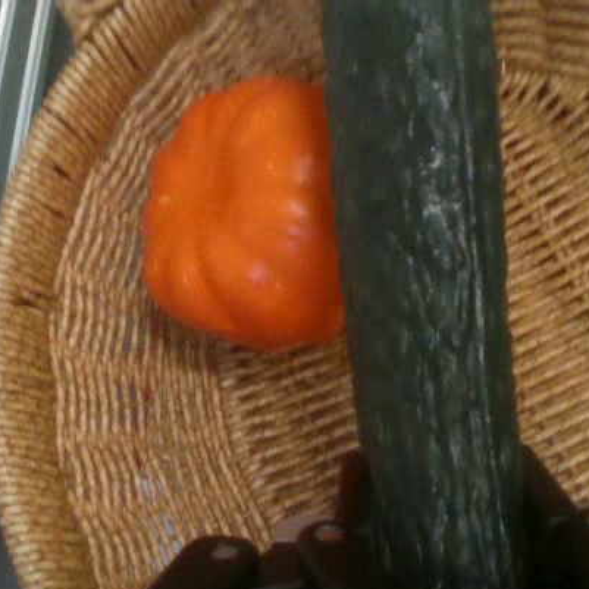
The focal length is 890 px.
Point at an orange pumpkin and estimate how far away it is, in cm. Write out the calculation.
Location: (241, 213)
Opposite edges: (226, 90), (248, 347)
Size in the image = √((248 - 226)² + (347 - 90)²) = 258 px
Physical size ≈ 7.7 cm
Distance from the camera = focal length × physical size / size in the image = 890 × 7.7 / 258 = 26.6 cm
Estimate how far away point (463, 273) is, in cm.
15.2
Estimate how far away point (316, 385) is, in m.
0.29
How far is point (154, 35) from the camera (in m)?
0.28
